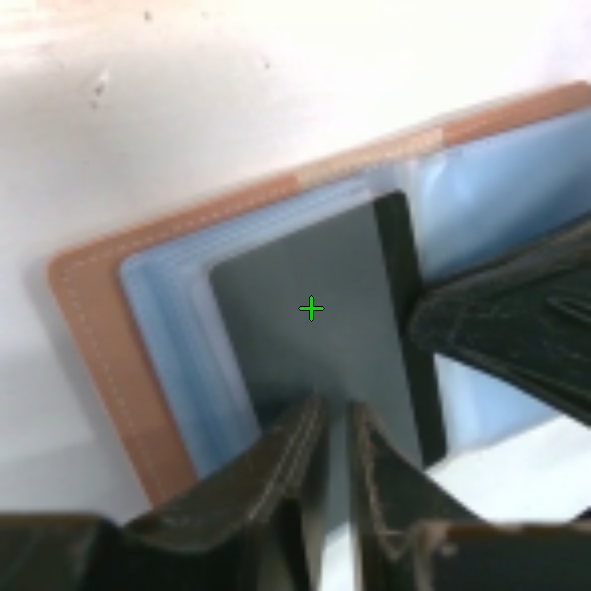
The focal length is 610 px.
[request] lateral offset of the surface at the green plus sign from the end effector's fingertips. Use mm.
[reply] left by 8 millimeters
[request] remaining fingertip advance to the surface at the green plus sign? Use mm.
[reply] 38 millimeters
